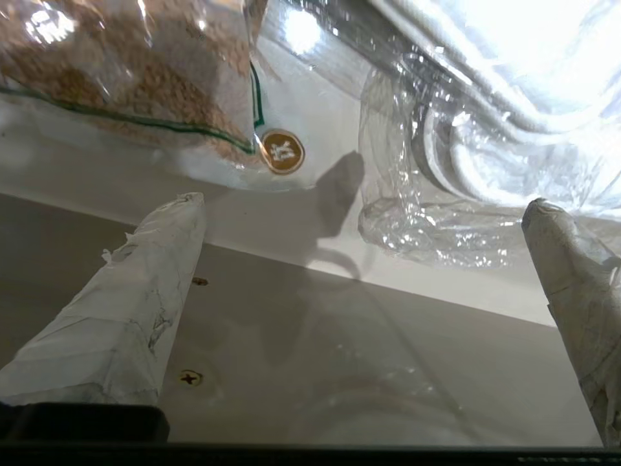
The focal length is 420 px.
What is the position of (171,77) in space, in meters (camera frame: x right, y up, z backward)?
(-0.054, 0.060, -0.165)

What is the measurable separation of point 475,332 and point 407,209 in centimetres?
9.7

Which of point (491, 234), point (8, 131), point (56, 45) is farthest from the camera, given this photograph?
point (491, 234)

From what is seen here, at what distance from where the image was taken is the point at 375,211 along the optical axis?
0.241 meters

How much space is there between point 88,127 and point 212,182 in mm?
57

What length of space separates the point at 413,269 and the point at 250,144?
0.439ft

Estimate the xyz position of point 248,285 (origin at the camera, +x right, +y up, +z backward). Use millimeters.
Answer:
(-33, -28, -227)

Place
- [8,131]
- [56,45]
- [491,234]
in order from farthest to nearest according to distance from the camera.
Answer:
[491,234] → [8,131] → [56,45]

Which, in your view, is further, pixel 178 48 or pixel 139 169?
pixel 139 169

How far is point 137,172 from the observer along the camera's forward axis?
21.1 centimetres

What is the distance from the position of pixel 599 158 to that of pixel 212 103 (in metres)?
0.200

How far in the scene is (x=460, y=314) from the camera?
27.2cm

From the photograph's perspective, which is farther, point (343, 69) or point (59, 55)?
point (343, 69)

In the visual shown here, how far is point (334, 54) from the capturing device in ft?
0.679

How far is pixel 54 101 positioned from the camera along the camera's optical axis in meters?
0.164

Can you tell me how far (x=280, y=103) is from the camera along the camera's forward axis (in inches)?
7.84

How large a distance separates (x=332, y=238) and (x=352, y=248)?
0.59 inches

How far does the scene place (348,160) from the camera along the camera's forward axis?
0.751 feet

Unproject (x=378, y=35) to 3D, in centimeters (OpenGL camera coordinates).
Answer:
(3.4, 9.7, -20.4)

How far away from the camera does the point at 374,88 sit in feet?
0.708

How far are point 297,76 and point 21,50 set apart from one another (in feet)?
0.365

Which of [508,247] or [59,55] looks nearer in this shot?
[59,55]

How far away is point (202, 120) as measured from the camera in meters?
0.179
